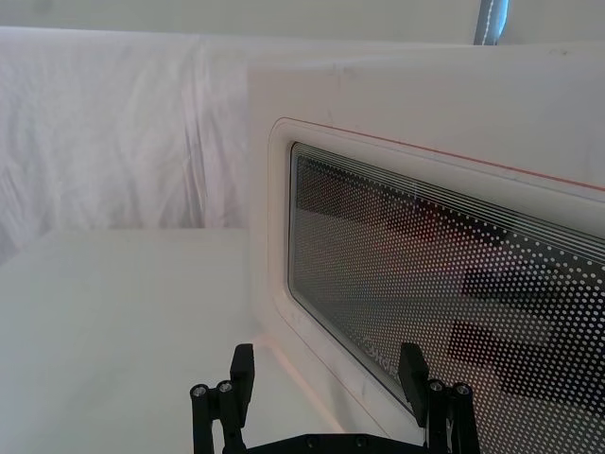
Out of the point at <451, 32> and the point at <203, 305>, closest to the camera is the point at <203, 305>.
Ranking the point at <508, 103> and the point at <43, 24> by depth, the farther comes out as the point at <43, 24>.
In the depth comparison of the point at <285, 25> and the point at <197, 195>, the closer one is the point at <197, 195>.
